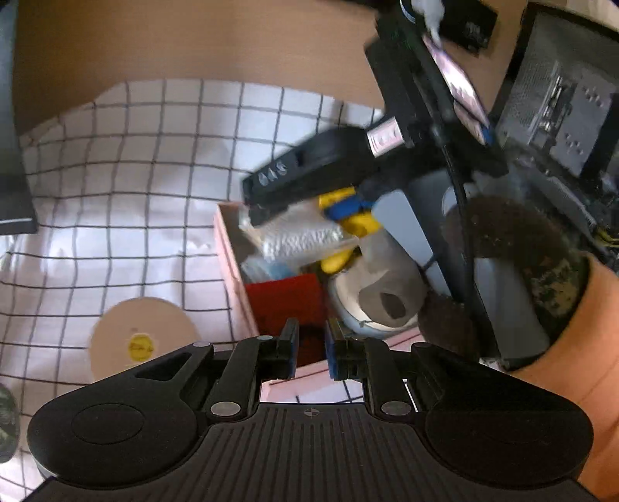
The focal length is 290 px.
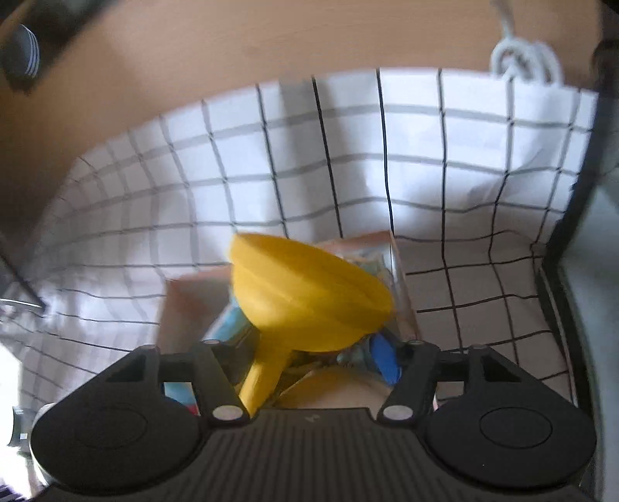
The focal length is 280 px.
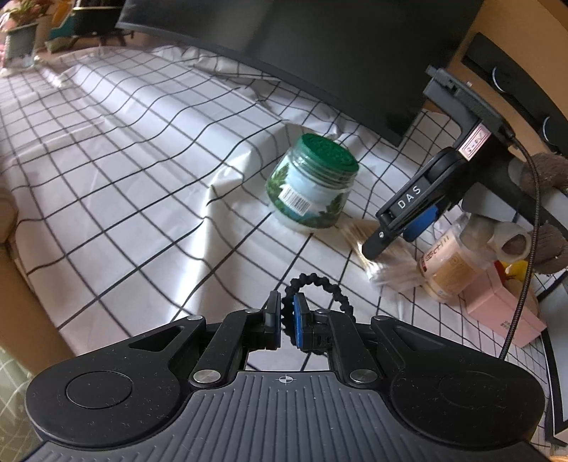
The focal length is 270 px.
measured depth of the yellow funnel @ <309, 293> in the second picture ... 11.5 centimeters.
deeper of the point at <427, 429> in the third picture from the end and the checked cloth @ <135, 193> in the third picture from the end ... The checked cloth @ <135, 193> in the third picture from the end.
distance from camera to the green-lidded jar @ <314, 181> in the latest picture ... 22.7 centimeters.
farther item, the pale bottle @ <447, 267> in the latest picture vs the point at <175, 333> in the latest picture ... The pale bottle @ <447, 267> in the latest picture.
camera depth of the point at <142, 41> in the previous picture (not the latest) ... 15.2 centimeters.
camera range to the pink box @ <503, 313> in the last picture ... 29.3 centimeters.
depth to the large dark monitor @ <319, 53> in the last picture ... 34.1 centimeters.
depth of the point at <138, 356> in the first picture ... 13.9 centimeters.
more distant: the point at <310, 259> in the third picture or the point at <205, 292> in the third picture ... The point at <310, 259> in the third picture.
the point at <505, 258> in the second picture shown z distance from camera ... 23.5 centimeters.
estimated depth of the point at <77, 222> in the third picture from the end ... 25.8 centimeters.
